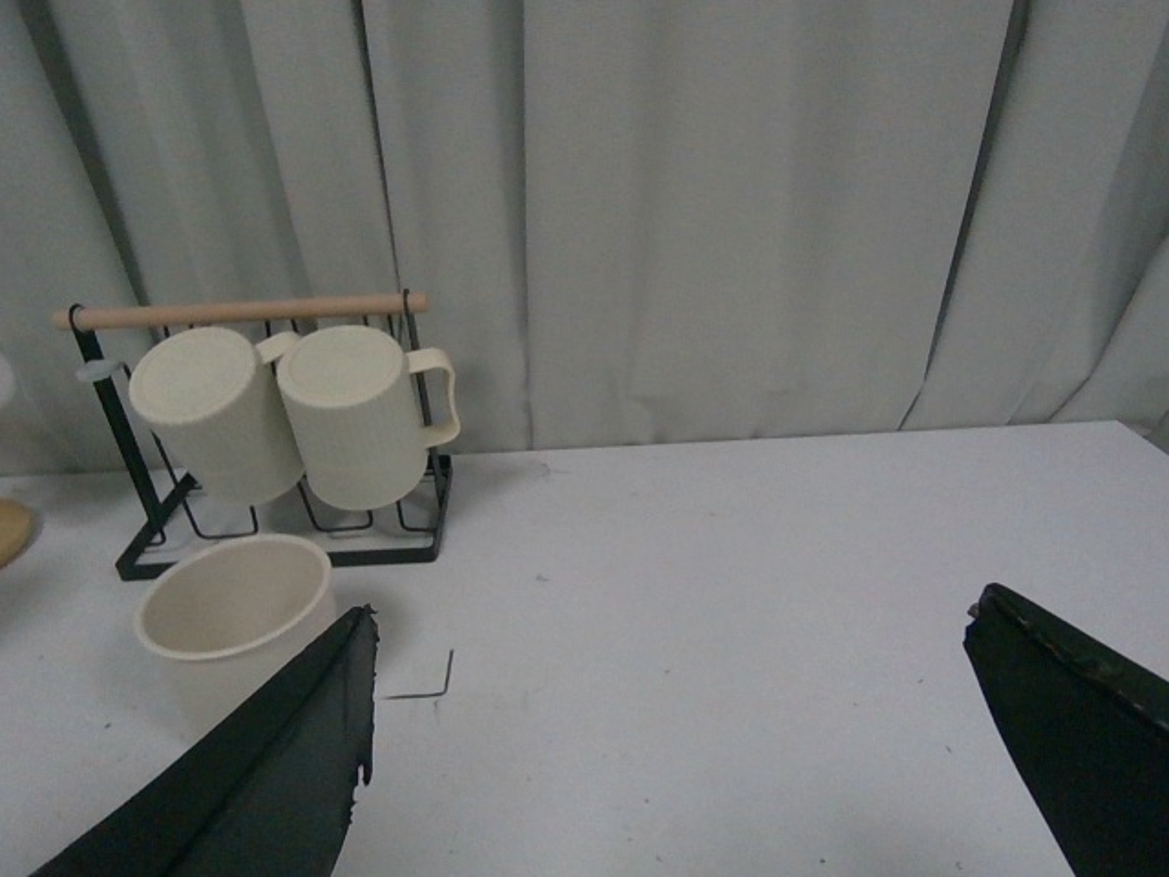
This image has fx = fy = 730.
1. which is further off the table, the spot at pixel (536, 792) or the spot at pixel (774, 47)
spot at pixel (774, 47)
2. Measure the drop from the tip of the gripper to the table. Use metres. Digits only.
0.265
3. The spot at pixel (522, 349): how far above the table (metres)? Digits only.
0.110
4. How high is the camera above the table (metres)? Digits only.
0.335
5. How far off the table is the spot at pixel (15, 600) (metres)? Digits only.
0.000
